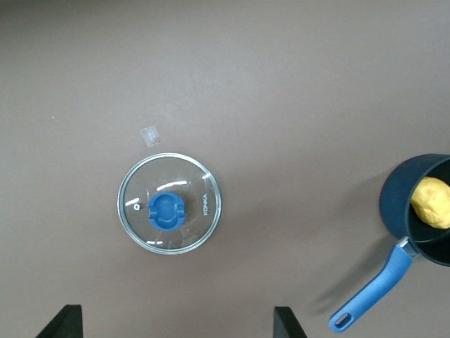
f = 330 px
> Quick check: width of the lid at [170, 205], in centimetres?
17.2 centimetres
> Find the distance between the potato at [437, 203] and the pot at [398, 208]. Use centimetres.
7.2 centimetres
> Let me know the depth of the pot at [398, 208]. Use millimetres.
487 millimetres
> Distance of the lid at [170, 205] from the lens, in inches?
19.5 inches
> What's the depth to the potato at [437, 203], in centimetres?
50.2 centimetres
